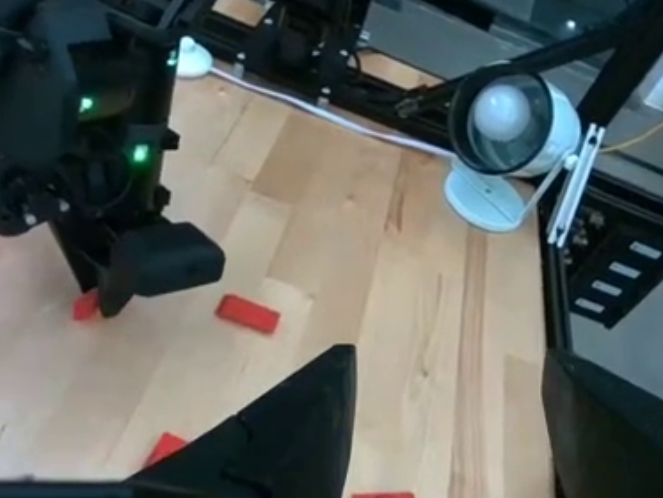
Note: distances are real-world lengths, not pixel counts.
[request] I want to know how far the point at (518,91) is from the point at (443,141).
[reply] 18.1 cm
[request] Now find how far the point at (649,381) is from the point at (429,116).
[reply] 158.6 cm
[request] What depth does the camera see the point at (365,47) at?
[reply] 85.5 cm
